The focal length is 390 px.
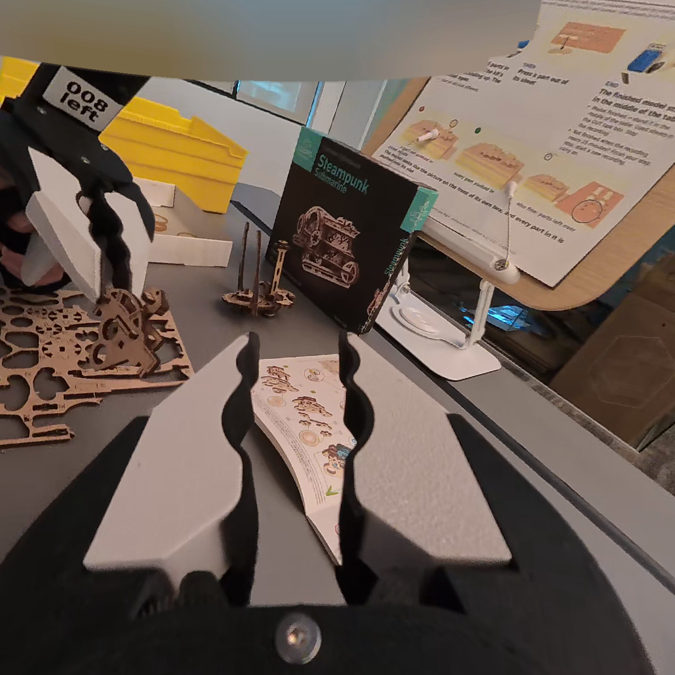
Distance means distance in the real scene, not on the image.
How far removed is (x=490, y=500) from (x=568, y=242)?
0.376 meters

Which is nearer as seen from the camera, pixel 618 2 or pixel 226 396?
pixel 226 396

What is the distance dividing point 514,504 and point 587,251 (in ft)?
1.210

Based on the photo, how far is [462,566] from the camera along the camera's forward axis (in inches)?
2.42

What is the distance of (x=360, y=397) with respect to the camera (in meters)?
0.100

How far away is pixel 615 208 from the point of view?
0.372 meters

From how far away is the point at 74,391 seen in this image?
0.230 meters

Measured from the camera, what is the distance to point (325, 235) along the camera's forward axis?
0.470m

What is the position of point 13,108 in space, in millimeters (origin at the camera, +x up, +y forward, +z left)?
(135, 225, 194)

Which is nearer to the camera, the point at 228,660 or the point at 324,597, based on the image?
the point at 228,660

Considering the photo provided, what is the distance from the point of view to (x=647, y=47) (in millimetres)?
392

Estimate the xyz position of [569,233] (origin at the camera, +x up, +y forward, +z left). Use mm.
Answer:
(92, 385, -209)

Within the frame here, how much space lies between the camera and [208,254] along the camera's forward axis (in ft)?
1.494

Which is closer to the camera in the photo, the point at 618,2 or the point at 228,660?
the point at 228,660

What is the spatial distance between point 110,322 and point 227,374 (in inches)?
4.73

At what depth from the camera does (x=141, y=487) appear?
70mm

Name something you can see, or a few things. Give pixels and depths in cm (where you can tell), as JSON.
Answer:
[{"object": "sheet stand", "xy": [477, 315], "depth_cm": 49.4}, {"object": "white tray", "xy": [188, 237]}]

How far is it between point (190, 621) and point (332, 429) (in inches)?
9.47
